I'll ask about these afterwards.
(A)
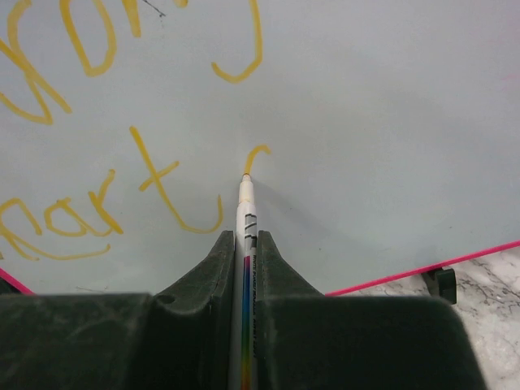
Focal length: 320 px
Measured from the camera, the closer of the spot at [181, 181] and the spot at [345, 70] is the spot at [345, 70].
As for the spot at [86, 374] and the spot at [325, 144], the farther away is the spot at [325, 144].
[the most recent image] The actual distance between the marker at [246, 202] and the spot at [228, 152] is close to 3.3 centimetres.
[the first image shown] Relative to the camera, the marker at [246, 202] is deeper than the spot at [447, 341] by 12.5 centimetres.
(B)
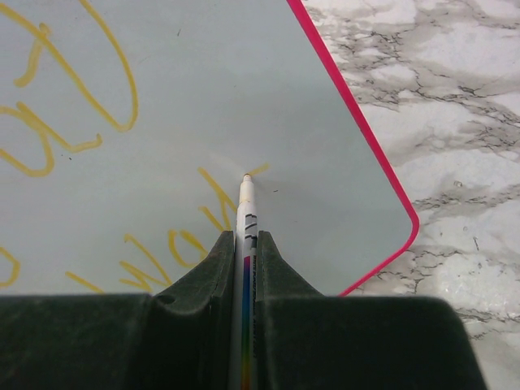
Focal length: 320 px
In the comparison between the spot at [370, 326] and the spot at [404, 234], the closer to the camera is the spot at [370, 326].
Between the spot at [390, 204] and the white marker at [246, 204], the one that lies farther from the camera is the spot at [390, 204].
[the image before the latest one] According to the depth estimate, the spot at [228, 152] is 17.3 centimetres from the camera.
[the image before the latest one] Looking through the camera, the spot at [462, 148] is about 18.4 centimetres away.
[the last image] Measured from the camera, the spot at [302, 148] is 18.4 centimetres away.
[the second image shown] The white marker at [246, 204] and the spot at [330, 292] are 13.4 centimetres apart.
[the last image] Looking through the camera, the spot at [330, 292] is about 25.5 centimetres away.
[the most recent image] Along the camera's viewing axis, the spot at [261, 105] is 16.5 centimetres out.
